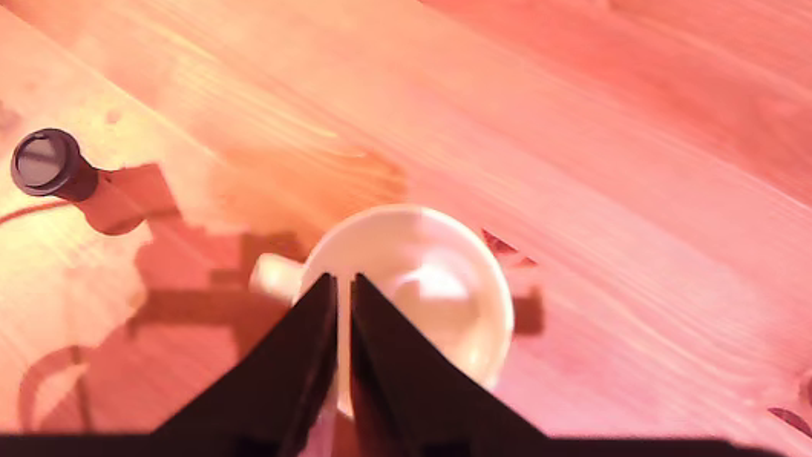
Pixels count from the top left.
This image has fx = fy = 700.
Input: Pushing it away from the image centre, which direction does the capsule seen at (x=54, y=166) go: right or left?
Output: Left.
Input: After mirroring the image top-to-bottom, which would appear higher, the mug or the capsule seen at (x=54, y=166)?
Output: The mug.
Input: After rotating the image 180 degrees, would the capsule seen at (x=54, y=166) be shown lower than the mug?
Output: Yes.
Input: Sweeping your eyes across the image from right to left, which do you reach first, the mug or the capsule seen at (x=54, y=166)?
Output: The mug.
